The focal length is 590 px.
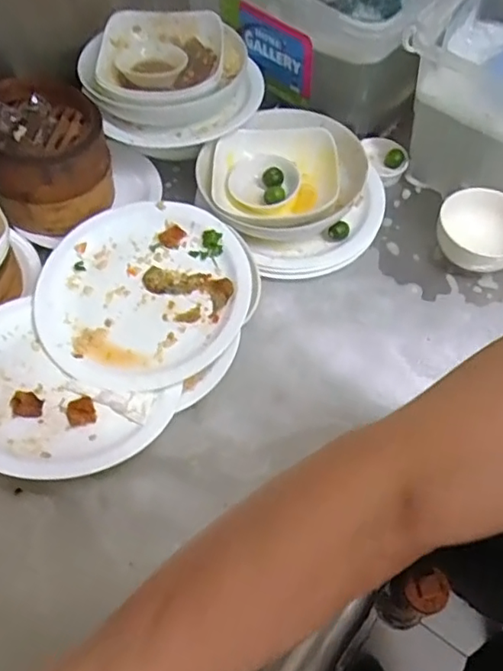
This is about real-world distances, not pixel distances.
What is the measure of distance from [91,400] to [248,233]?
0.265 m

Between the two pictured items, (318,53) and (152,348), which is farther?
(318,53)

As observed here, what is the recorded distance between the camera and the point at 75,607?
0.503 meters

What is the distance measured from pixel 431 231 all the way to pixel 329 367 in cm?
25.5

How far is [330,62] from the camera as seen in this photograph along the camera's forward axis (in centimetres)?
75.4

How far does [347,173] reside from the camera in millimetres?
750

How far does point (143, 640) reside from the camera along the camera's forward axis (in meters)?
0.297

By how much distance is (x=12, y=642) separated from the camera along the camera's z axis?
1.599 ft

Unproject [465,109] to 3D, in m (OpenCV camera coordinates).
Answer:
(0.253, -0.265, 0.691)

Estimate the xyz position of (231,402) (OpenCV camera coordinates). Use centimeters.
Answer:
(-2.1, 7.0, 61.9)

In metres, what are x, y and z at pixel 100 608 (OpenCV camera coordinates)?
(-0.128, 0.232, 0.502)

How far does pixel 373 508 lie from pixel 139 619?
0.132 meters

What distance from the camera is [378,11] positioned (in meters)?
0.756

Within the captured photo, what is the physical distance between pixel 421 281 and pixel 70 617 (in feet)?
1.715

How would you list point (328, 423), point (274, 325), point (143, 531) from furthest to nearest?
point (274, 325) → point (328, 423) → point (143, 531)

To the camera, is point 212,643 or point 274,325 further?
point 274,325

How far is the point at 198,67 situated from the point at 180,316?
33.5 centimetres

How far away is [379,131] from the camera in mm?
860

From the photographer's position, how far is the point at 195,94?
0.723 metres

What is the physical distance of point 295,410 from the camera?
617 millimetres

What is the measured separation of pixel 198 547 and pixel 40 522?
32.2 cm

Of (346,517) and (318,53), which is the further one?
(318,53)

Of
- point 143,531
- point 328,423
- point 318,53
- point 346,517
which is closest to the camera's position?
point 346,517
